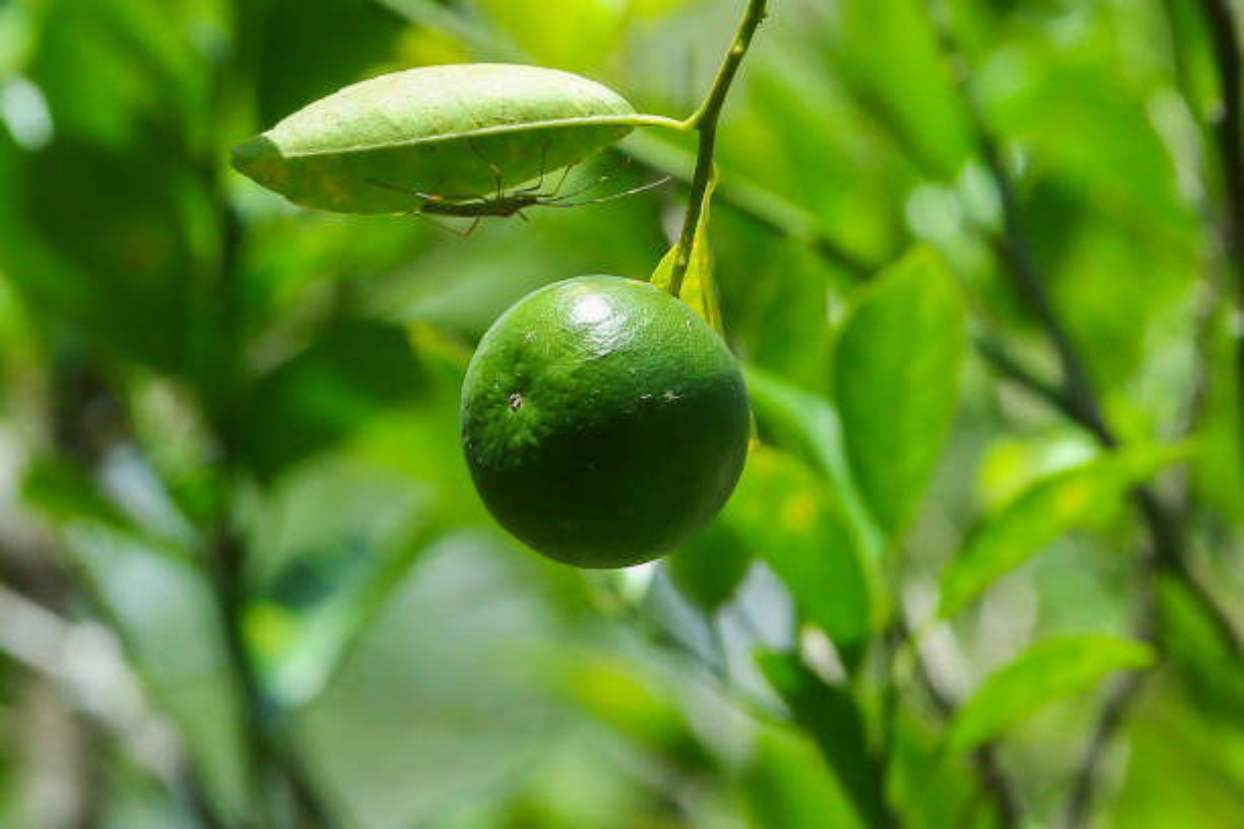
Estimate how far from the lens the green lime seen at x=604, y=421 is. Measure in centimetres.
33.3
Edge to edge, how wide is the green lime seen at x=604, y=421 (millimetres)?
44
